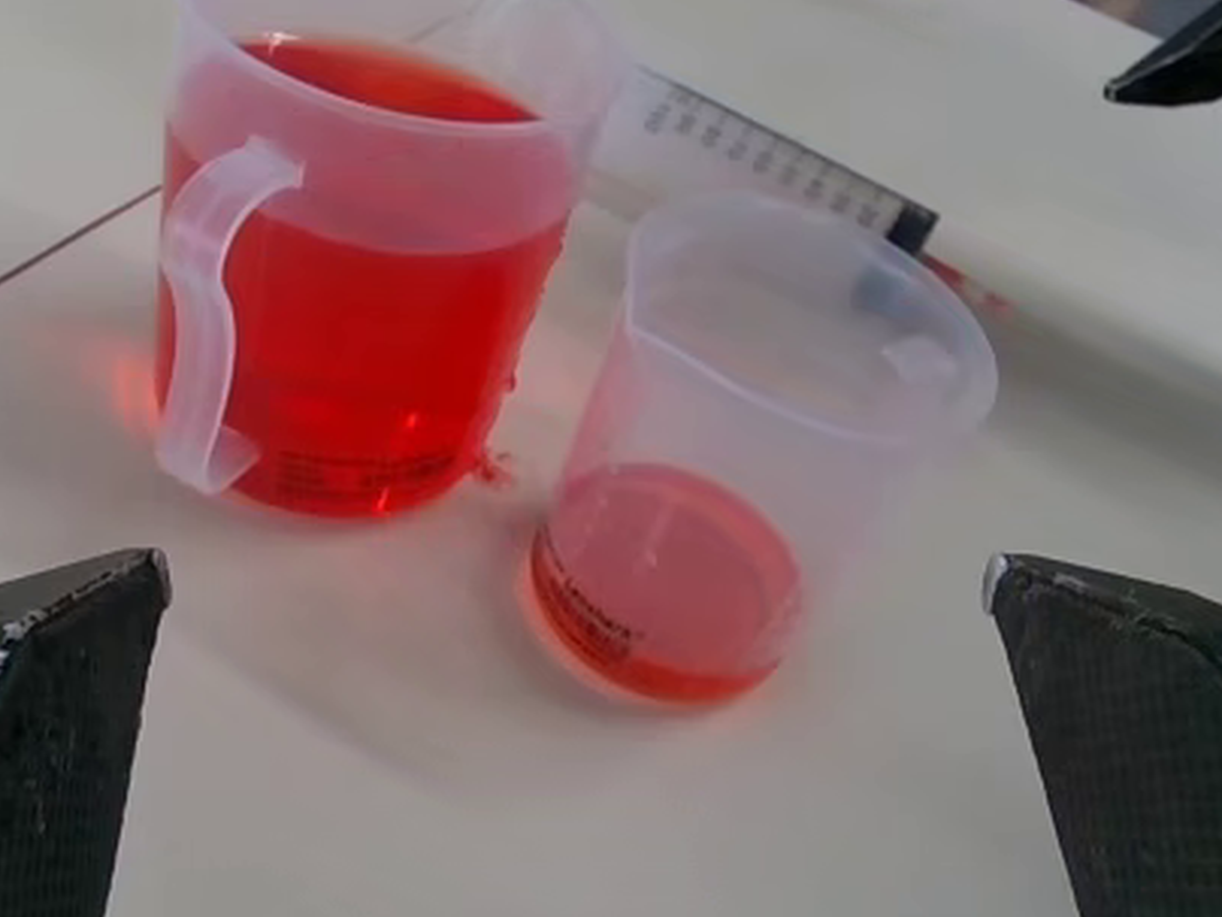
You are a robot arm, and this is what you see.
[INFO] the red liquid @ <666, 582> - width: 6 centimeters.
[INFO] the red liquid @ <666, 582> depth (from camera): 23 centimeters.
